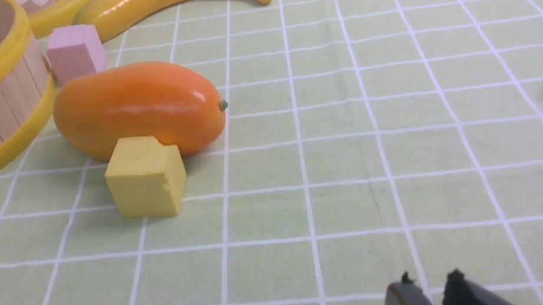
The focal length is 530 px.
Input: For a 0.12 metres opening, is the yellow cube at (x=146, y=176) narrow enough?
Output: yes
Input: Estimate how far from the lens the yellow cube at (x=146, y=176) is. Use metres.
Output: 0.307 metres
